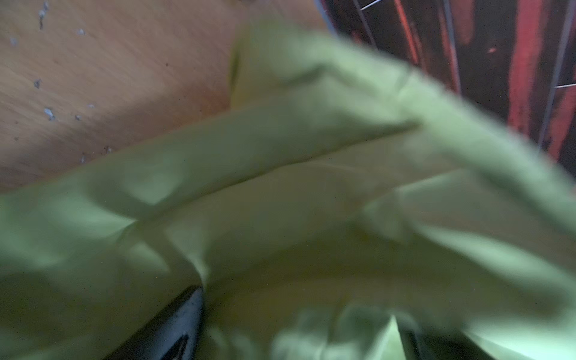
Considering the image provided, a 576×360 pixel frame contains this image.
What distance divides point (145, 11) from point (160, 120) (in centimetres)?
8.7

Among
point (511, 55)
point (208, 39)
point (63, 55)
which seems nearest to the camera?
point (63, 55)

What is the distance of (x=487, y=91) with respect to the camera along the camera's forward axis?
356mm

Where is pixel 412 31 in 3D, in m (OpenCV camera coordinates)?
(0.178, -0.220, 0.313)

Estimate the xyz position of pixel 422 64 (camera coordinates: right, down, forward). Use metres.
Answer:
(0.220, -0.194, 0.353)

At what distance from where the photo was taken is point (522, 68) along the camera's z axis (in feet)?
0.991

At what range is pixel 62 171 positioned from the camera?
151mm

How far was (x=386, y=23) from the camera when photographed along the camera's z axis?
1.041ft

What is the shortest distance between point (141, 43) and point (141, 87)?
35 millimetres

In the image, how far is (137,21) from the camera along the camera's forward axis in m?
0.175

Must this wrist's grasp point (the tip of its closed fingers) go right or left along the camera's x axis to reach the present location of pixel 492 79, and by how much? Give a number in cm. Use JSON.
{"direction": "right", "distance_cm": 32.4}

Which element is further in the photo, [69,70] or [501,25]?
[501,25]

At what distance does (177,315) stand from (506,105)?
540 millimetres

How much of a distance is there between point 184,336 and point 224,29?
0.262 meters

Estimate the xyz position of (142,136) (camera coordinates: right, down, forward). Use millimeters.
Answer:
(-139, -40, 182)

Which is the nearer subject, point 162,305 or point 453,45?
point 162,305

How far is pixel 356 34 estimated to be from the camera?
1.144 feet

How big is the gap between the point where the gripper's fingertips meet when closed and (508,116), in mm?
524

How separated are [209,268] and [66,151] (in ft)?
0.466

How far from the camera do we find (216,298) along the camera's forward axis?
0.380ft

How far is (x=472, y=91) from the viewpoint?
1.198 ft

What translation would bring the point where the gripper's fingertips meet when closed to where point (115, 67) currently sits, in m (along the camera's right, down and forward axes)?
(-0.149, -0.140, 0.073)

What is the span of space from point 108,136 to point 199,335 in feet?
0.549

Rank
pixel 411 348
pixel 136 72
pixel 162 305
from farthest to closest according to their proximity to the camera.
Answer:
pixel 136 72
pixel 162 305
pixel 411 348

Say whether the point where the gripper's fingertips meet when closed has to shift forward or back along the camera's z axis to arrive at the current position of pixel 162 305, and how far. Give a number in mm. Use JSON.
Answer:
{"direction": "forward", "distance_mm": 33}

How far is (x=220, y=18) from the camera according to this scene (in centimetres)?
22.1

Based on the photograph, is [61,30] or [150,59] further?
[150,59]
